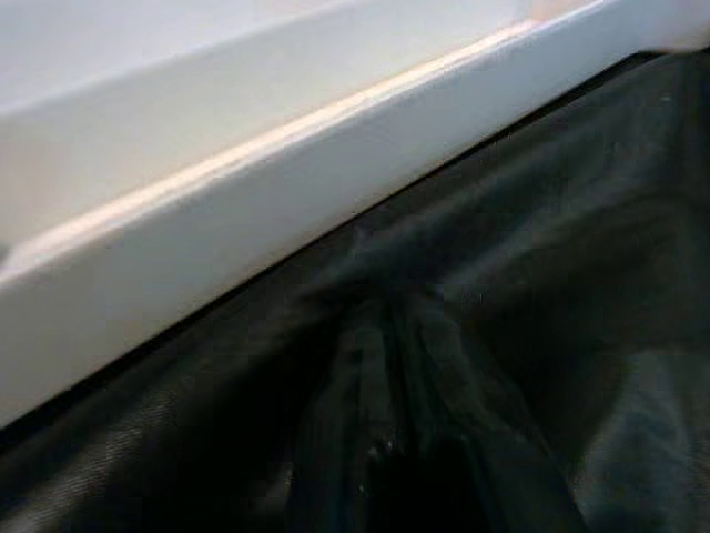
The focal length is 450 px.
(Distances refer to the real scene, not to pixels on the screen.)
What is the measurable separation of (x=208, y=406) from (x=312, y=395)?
2.1cm

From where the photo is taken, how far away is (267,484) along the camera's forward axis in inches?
3.27

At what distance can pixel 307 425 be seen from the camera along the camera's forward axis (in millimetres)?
64

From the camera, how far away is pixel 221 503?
7.8 centimetres

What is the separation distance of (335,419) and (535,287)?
6.9 centimetres

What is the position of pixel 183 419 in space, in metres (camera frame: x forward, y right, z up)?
(0.075, -0.029, -0.026)

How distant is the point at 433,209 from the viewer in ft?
0.325

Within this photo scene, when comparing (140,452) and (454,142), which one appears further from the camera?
(454,142)

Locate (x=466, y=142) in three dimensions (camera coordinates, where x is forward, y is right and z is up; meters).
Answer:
(0.109, 0.027, 0.029)

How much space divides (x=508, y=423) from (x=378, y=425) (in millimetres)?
17

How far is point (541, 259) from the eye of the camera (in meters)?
0.113

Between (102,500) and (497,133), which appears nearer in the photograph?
(102,500)

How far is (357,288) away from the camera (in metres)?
0.091

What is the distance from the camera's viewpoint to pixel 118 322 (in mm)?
74

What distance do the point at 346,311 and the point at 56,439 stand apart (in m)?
0.051

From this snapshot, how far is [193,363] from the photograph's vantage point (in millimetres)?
77

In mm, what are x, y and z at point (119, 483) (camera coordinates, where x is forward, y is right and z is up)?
(70, -37, -35)

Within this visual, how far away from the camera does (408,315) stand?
0.076 meters

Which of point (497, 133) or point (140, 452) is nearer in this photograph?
point (140, 452)

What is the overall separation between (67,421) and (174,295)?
0.081 ft
